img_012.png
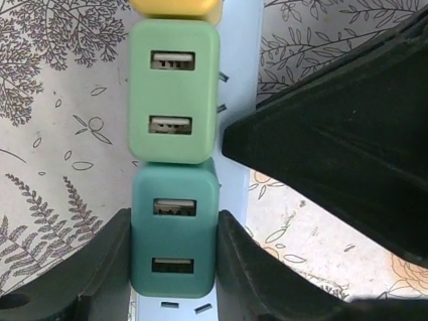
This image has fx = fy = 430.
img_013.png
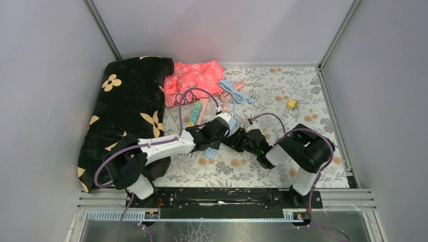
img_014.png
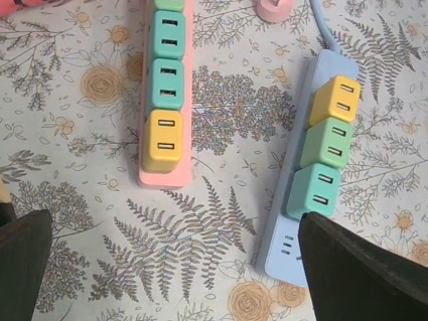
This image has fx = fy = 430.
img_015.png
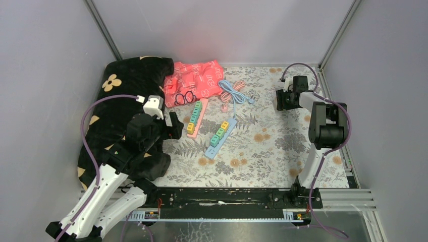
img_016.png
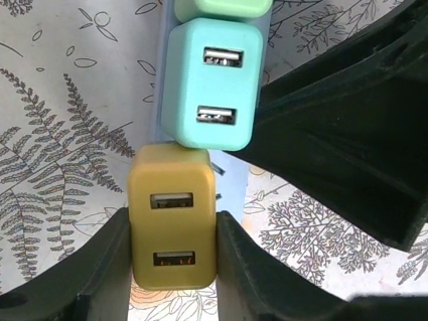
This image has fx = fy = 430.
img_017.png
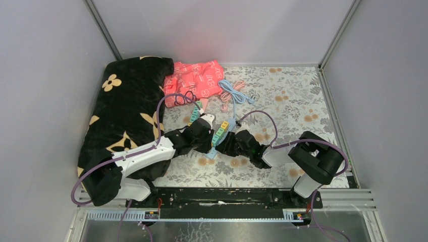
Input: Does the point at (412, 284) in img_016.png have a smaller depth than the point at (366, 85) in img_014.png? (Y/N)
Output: Y
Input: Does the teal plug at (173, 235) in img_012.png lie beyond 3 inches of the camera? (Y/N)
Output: Y
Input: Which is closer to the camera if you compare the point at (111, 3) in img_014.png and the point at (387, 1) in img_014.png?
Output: the point at (111, 3) in img_014.png
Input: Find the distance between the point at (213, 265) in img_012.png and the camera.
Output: 5.1 inches
